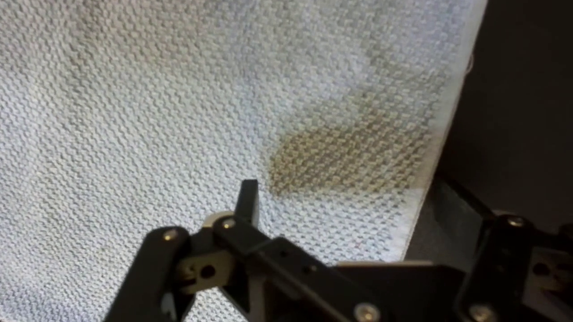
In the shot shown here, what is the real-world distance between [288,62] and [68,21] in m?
0.118

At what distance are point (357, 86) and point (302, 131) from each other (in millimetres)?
35

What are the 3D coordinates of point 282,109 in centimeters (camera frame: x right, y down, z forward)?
(-0.3, -2.7, 16.9)

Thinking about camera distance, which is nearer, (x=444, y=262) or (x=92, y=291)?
(x=444, y=262)

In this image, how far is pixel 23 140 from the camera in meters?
0.201

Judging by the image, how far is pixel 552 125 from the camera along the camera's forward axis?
0.151 m

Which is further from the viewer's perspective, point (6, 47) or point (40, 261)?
point (40, 261)

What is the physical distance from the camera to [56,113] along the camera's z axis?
0.622ft

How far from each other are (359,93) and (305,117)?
0.029 metres

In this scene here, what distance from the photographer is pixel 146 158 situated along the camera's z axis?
191 mm

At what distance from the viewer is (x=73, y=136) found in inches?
7.62

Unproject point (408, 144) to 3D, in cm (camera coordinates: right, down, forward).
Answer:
(6.0, -0.9, 16.4)

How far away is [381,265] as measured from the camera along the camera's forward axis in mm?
97

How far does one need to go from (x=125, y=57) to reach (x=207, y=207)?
0.306 feet

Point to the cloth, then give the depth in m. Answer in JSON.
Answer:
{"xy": [134, 147], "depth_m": 0.190}

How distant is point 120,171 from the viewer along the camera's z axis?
7.73 inches

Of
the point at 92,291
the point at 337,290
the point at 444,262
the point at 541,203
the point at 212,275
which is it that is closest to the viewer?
the point at 337,290

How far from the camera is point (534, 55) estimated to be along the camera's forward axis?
0.472ft
